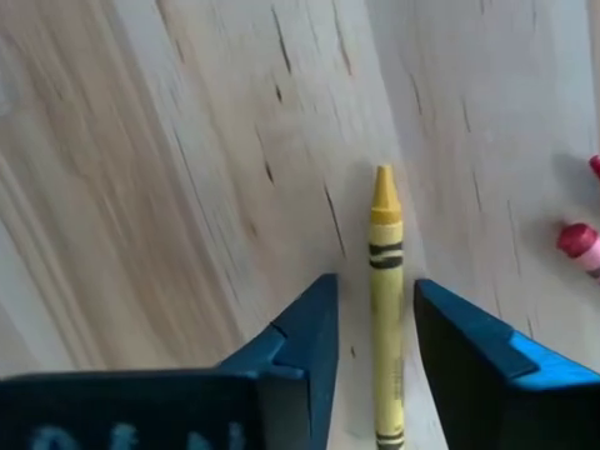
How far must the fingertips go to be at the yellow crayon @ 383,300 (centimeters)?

~1.2cm

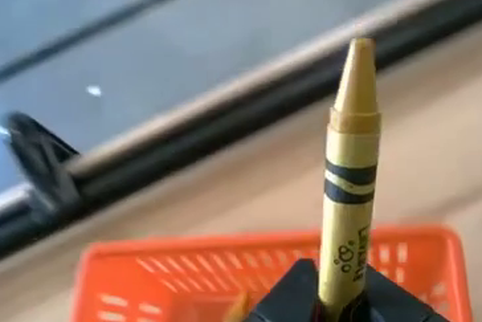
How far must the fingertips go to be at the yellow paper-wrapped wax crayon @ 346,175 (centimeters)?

~4.5cm

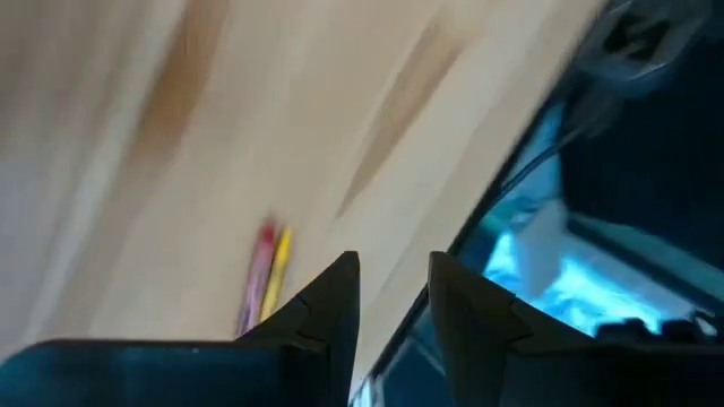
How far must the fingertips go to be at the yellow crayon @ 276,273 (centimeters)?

~9.7cm

